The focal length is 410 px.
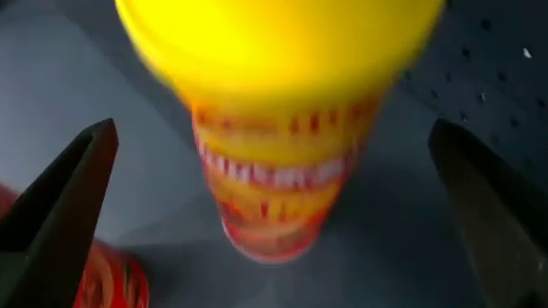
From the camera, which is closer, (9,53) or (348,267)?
(348,267)

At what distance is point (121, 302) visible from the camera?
199 millimetres

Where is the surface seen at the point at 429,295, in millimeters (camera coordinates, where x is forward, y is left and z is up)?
(257, -94, -87)

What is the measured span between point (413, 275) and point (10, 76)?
340mm

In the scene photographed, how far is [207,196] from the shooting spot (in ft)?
0.914

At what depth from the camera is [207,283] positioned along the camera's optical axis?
253 millimetres

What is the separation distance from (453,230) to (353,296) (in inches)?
3.14

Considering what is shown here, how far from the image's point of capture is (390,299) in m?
0.255

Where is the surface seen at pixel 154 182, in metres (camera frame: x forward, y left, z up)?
(0.281, 0.086, -0.021)

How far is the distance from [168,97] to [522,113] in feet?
0.796

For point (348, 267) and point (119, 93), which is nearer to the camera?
point (348, 267)

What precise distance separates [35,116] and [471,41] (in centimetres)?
31.3

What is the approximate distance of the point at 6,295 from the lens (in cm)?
6.6

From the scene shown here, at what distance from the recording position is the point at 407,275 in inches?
10.30

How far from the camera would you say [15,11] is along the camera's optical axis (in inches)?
13.55

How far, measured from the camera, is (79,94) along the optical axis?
31.0 centimetres

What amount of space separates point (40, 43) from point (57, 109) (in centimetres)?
7.3

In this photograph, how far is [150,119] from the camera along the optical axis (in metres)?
0.303

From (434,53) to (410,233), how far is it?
12.2cm

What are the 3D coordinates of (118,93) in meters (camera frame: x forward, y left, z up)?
(0.312, 0.125, 0.048)
